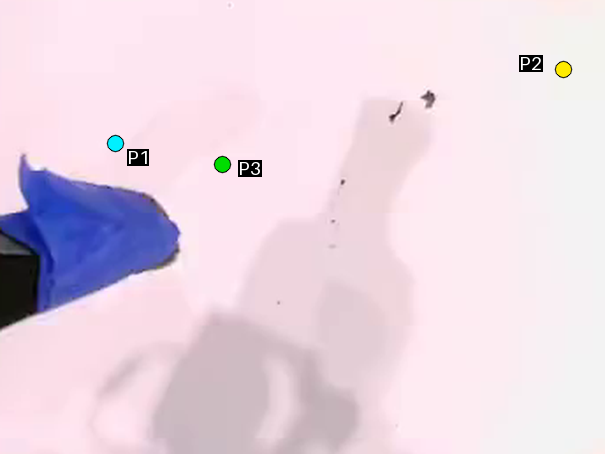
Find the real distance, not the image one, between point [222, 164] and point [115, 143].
3.6 cm
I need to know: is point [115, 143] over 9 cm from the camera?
yes
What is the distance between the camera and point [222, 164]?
17.4 cm
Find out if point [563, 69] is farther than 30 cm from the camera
no
